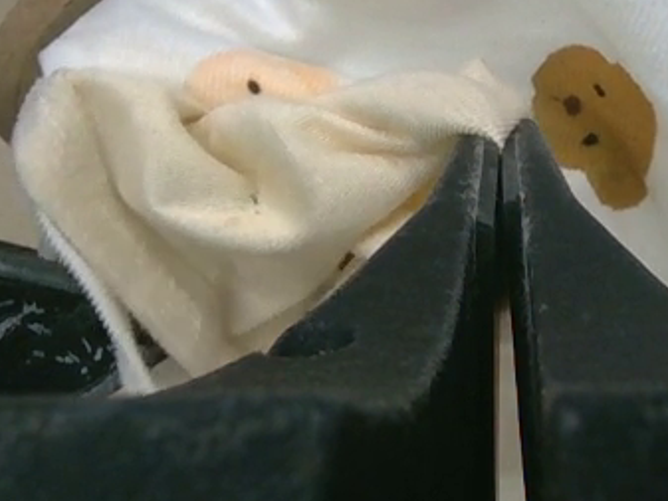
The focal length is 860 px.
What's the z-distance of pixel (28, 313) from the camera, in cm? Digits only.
19.0
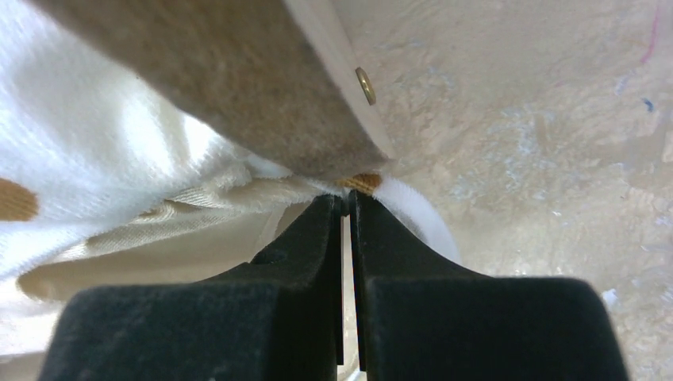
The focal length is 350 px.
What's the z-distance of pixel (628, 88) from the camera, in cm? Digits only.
18.4
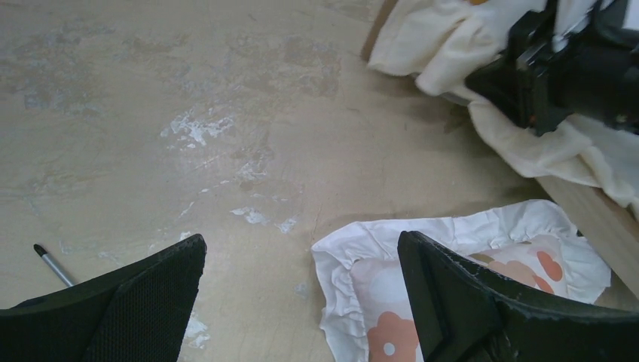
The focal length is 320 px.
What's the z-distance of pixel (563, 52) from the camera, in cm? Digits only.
19.7
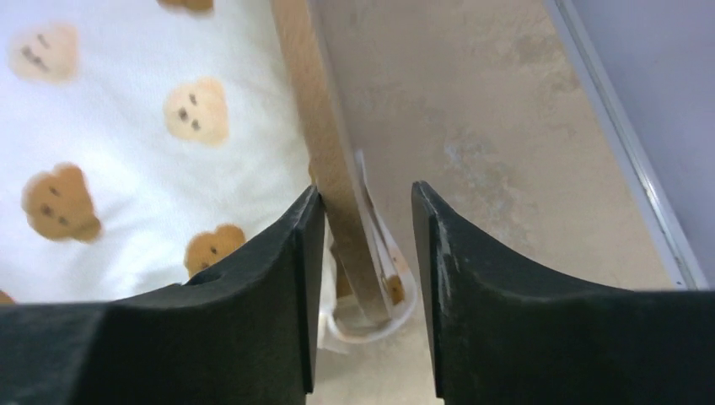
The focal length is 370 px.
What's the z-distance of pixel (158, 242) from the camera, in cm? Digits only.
17.5
